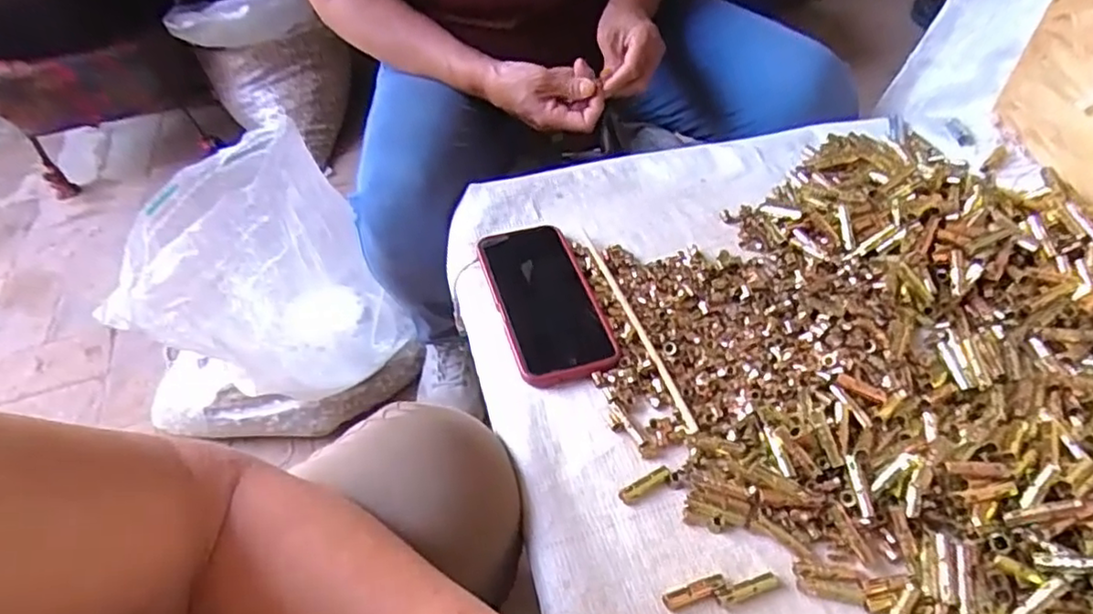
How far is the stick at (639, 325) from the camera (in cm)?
53.0
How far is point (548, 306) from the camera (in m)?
0.543
